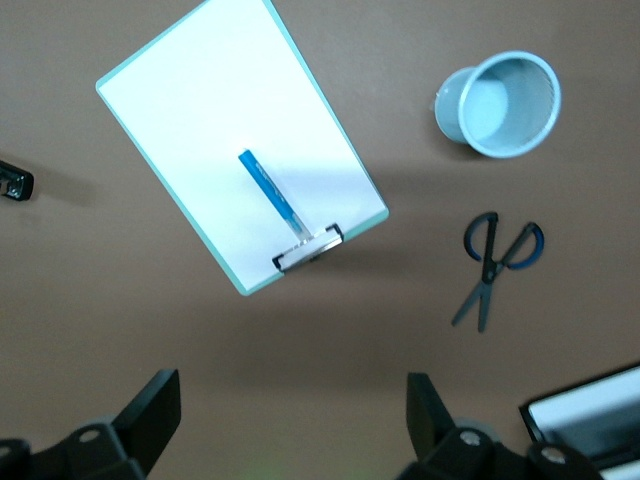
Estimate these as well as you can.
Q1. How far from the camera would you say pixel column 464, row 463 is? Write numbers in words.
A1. ten centimetres

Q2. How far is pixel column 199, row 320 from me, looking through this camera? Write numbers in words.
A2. fifty-three centimetres

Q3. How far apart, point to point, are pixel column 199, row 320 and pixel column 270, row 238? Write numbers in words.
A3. sixteen centimetres

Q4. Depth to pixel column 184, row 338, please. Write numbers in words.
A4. fifty-four centimetres

